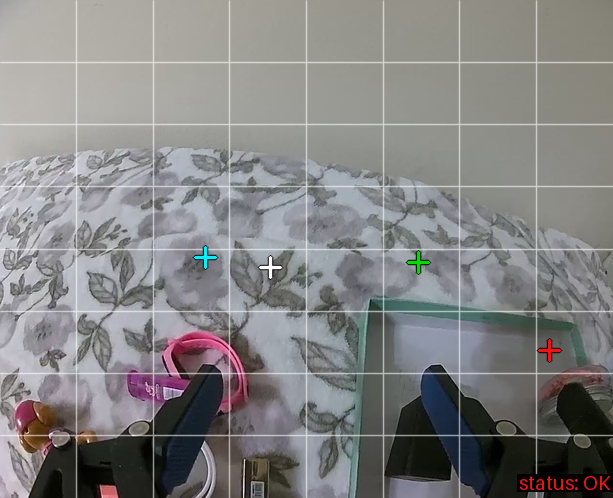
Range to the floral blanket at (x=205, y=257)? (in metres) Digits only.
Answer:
0.249
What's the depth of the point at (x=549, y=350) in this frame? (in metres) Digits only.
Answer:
0.205
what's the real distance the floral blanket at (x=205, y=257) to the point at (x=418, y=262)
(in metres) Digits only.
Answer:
0.194
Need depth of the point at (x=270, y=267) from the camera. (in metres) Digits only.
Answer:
0.247
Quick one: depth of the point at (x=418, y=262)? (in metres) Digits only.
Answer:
0.264
